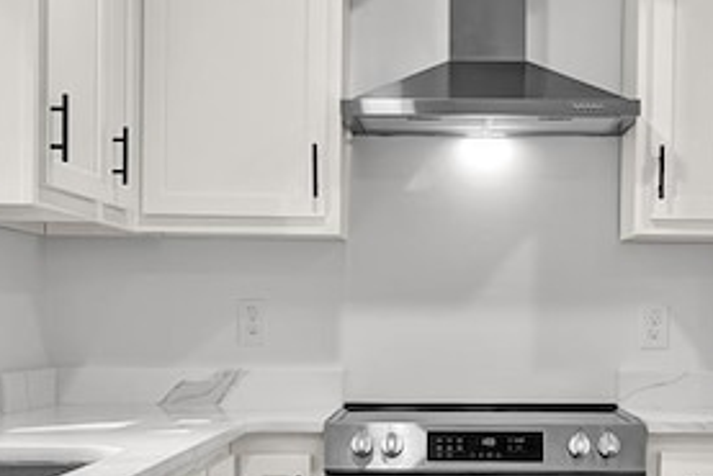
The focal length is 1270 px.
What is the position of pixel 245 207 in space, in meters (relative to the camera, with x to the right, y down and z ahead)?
(-0.30, -0.08, 3.47)

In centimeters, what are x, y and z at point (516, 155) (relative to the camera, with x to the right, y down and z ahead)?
(47, -24, 374)

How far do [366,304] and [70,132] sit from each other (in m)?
1.14

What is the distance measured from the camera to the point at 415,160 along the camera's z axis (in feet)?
12.3

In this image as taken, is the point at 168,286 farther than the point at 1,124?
Yes

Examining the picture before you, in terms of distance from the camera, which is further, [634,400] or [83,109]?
[634,400]

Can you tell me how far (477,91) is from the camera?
3432 mm

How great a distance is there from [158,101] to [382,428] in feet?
3.60

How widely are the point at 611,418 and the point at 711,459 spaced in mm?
281

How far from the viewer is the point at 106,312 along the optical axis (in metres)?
3.80

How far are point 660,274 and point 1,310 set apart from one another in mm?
1850

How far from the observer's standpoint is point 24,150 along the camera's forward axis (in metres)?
2.72

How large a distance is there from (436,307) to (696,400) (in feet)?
2.65

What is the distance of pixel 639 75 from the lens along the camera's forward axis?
11.3 ft

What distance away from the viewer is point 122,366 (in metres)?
3.79

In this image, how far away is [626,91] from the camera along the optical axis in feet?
11.8

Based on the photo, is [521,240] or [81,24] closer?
[81,24]

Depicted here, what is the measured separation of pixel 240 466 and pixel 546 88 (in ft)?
4.22

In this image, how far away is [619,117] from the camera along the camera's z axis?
329cm

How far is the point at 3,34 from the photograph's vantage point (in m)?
2.74

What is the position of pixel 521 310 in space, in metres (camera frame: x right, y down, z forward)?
(0.49, 0.21, 3.72)
